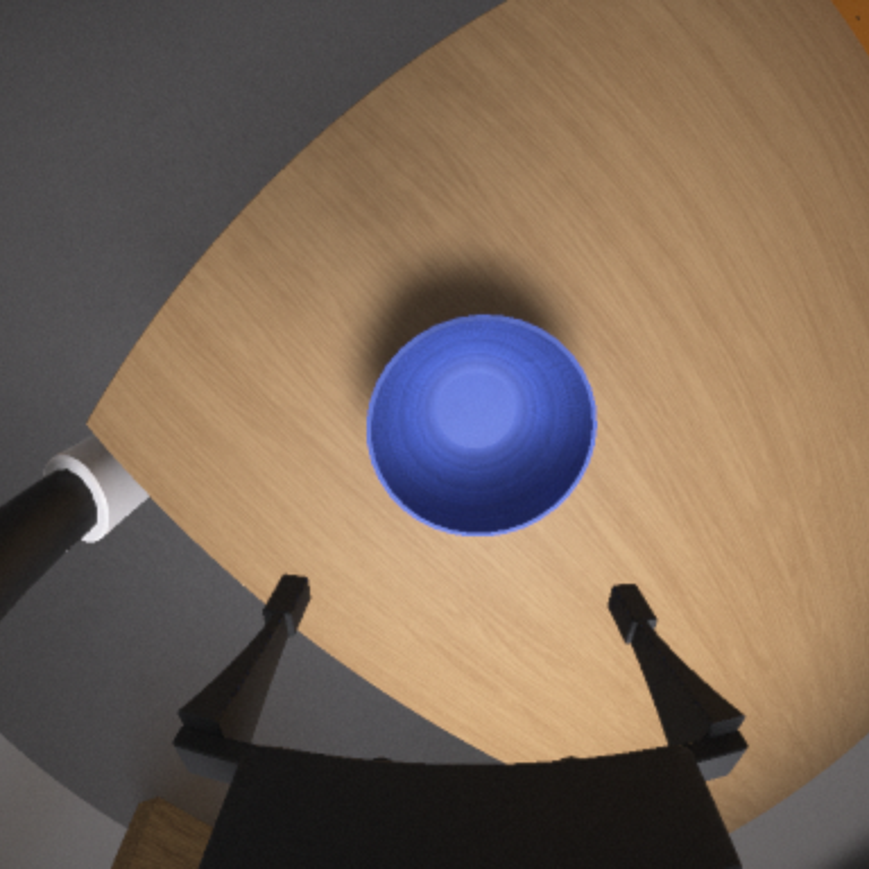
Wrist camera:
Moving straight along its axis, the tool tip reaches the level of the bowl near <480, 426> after 0.20m.
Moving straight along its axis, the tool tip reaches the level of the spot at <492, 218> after 0.19m.
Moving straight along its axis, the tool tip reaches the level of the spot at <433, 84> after 0.19m.
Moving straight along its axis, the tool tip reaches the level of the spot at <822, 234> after 0.20m.
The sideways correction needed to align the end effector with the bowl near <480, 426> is 0.02m right.
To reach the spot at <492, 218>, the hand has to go right.
